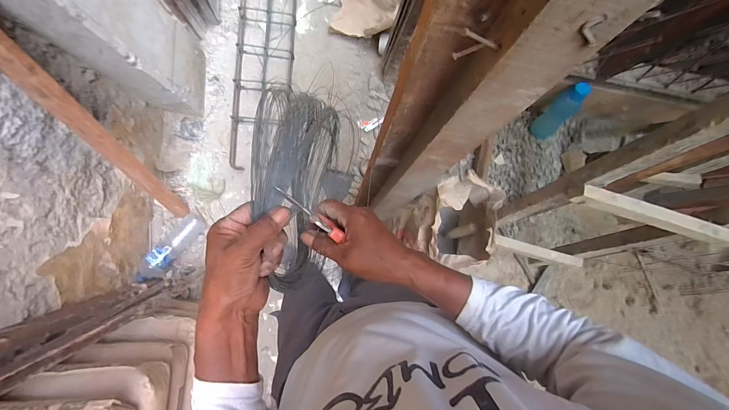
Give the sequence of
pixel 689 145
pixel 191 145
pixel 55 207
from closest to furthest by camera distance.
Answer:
1. pixel 689 145
2. pixel 55 207
3. pixel 191 145

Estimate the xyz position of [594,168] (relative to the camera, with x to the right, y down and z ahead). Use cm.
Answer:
(52.9, -8.5, 72.1)

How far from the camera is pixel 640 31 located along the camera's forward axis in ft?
2.890

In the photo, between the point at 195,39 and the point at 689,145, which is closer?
the point at 689,145

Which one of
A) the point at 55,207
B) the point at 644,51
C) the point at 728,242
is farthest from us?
the point at 644,51

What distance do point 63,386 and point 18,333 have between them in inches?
6.64

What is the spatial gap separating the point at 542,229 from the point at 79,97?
1793 mm

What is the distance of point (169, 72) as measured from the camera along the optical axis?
103.9 centimetres

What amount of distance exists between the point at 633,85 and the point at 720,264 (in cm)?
73.7

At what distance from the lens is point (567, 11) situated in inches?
8.28

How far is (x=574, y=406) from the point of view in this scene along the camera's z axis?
234 millimetres

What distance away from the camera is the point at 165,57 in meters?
1.007

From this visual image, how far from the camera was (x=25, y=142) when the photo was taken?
29.55 inches

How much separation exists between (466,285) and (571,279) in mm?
1307

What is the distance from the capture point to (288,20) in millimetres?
1441

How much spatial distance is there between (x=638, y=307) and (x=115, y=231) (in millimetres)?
2052

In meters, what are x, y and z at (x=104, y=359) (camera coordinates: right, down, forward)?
(-0.624, 0.369, 0.751)

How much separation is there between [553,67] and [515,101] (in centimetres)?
5.2

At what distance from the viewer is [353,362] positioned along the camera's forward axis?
1.181 feet

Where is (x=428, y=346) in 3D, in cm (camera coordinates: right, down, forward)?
(7.3, 16.3, 36.0)

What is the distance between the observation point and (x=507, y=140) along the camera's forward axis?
1416 mm

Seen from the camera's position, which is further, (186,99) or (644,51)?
(186,99)

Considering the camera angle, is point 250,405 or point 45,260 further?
point 45,260
